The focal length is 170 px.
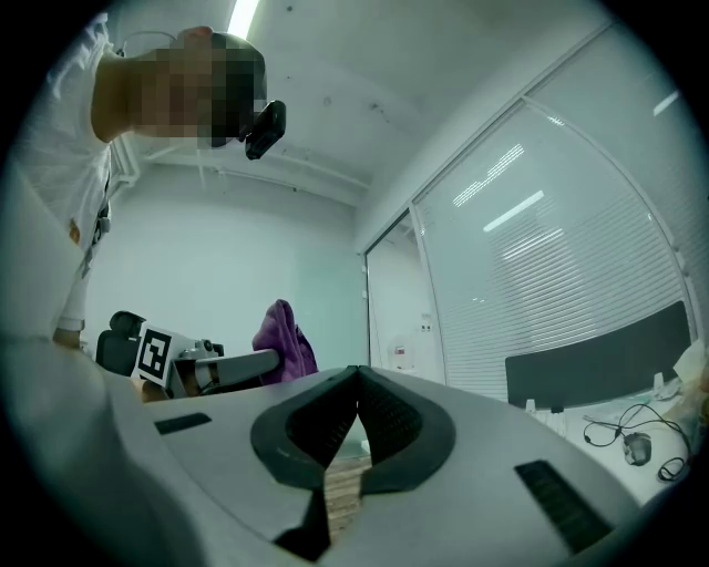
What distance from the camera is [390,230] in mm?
1809

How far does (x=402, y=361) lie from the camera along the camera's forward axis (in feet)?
6.540

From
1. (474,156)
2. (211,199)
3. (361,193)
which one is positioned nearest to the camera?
(474,156)

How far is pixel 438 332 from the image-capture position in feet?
3.270

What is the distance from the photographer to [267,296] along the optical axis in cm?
156.8

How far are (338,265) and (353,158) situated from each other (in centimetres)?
161.1

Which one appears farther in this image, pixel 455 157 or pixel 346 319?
pixel 346 319

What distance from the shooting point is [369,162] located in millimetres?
2154

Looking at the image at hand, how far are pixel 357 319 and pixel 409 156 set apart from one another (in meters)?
1.913

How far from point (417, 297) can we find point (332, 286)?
1.296 meters

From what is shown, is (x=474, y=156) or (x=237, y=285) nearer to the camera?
(x=474, y=156)

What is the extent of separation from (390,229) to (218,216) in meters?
2.085

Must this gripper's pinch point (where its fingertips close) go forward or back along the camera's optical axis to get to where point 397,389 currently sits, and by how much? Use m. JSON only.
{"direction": "back", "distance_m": 0.031}

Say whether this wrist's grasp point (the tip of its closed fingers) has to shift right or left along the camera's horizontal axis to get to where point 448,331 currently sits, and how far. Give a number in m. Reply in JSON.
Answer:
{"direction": "right", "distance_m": 0.563}

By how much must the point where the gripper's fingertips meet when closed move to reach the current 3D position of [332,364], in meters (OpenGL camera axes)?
(-0.244, -0.760, -1.461)

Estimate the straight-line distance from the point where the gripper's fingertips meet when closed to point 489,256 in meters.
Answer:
1.013

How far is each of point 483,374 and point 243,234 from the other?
245.7 cm

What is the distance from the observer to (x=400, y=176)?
1647 millimetres

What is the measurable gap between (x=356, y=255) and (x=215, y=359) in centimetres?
207.6

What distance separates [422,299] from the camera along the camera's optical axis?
7.949ft

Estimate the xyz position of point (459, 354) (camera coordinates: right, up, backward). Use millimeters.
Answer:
(585, -412, -838)

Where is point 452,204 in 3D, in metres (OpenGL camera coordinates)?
(0.682, 0.574, -1.046)

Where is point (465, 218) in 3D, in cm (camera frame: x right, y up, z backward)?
(70.4, 42.5, -94.2)

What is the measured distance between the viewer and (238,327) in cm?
135.0

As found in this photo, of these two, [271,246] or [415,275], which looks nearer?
[271,246]

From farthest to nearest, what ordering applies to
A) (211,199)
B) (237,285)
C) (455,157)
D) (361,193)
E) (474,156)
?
(361,193) → (211,199) → (237,285) → (455,157) → (474,156)

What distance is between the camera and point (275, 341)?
0.596 ft
